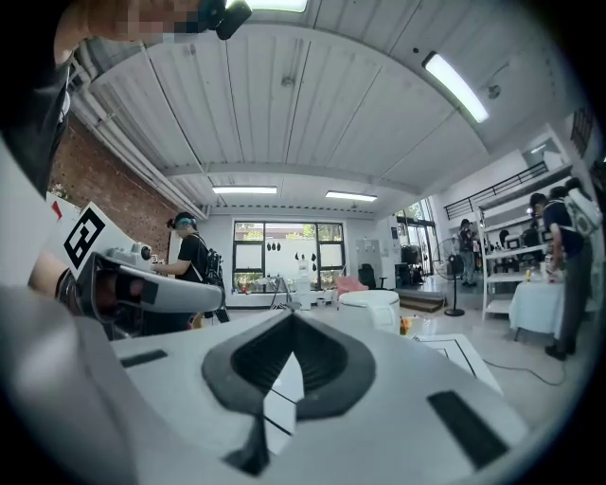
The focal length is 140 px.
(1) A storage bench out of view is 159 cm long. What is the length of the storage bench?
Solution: 159 cm
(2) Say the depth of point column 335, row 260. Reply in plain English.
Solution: The depth of point column 335, row 260 is 14.3 feet.
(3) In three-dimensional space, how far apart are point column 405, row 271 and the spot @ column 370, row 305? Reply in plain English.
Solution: In the real scene, point column 405, row 271 and the spot @ column 370, row 305 are separated by 16.5 feet, point to point.
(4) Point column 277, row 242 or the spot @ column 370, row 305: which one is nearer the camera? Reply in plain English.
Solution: In the comparison between point column 277, row 242 and the spot @ column 370, row 305, the closer to the camera is the spot @ column 370, row 305.
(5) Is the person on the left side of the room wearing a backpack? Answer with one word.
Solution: Yes
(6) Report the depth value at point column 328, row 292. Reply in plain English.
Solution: The z-distance from the camera to point column 328, row 292 is 12.6 feet.
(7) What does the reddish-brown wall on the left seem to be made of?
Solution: Brick
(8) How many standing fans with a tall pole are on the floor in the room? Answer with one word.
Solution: One
